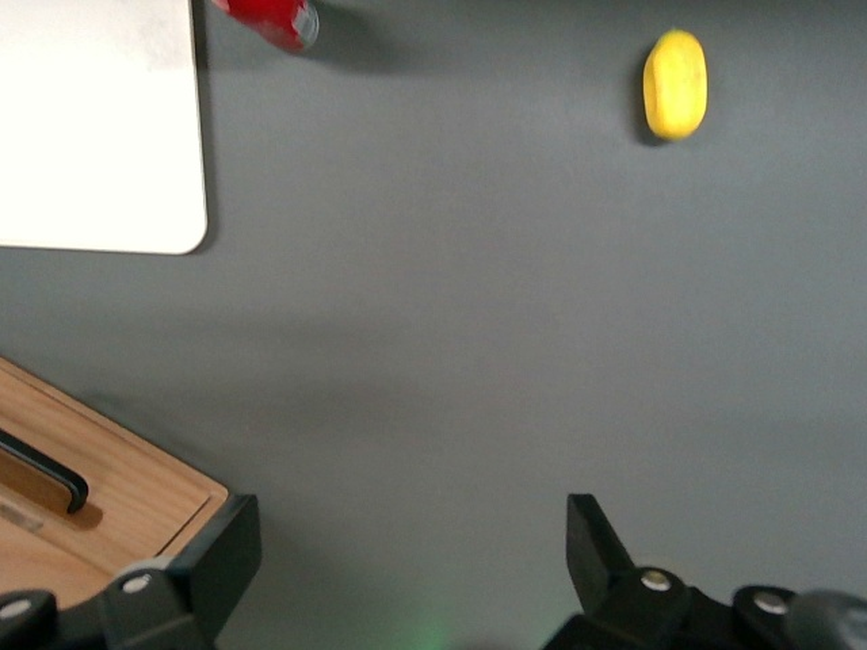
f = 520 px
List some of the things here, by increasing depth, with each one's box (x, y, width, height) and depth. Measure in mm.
- yellow mango: [643, 30, 64, 111], 426 mm
- white board: [0, 0, 207, 255], 505 mm
- wooden drawer box: [0, 359, 228, 249], 520 mm

